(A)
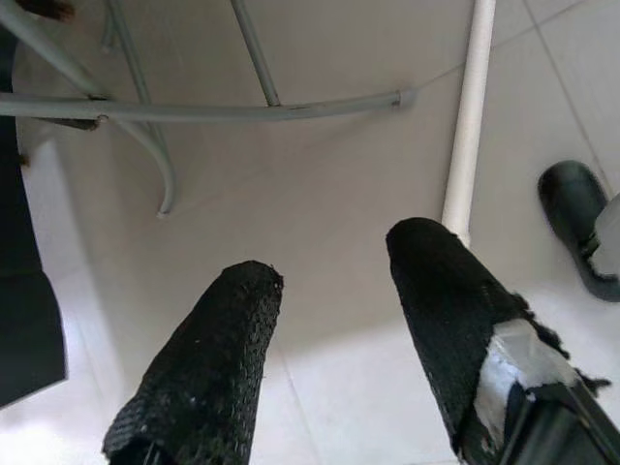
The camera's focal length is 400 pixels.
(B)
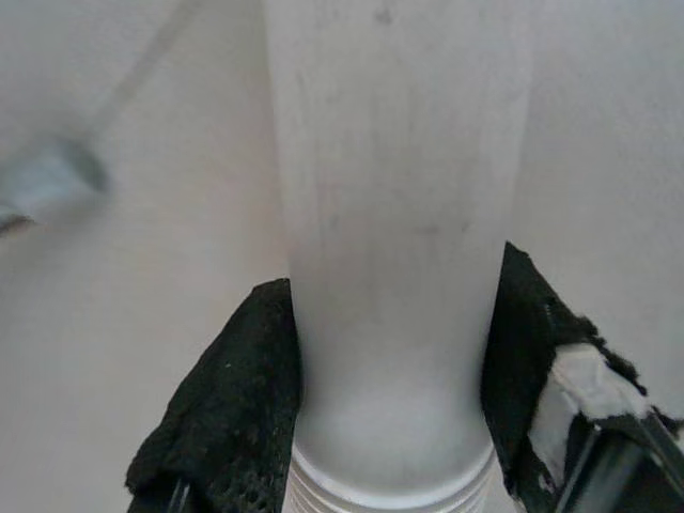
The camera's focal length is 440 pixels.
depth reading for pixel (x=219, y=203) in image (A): 85 centimeters
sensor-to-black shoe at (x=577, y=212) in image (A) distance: 53 centimeters
